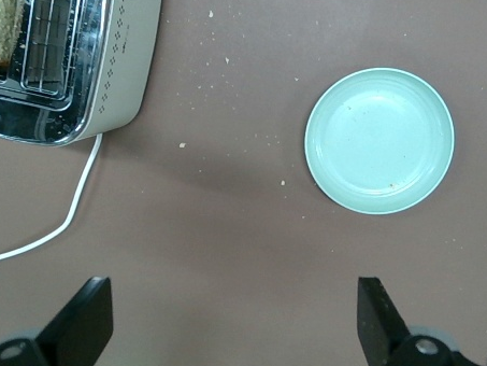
- How far must the jaws travel forward to reach the level of the mint-green plate at (380,137) (inches)? Roughly is fine. Don't use digits.
- sixteen inches
- How far in front of the end effector tip, along its axis, is the toaster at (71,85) (inches)? Roughly is fine. Don't use digits.
- ten inches
- Could you tell me the side and height adjustment to line the gripper up with the toaster (inches)? Roughly is fine. Don't use digits.
- left by seven inches, then up by three inches
- Would a move to the left bring the gripper in line with the mint-green plate at (380,137)?
- no
